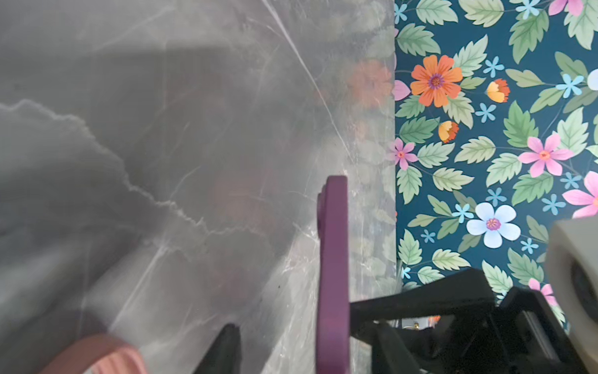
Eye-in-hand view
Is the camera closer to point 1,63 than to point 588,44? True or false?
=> true
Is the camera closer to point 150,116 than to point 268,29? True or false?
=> true
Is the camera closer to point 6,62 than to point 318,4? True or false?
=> true
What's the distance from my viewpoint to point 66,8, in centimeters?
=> 8.4
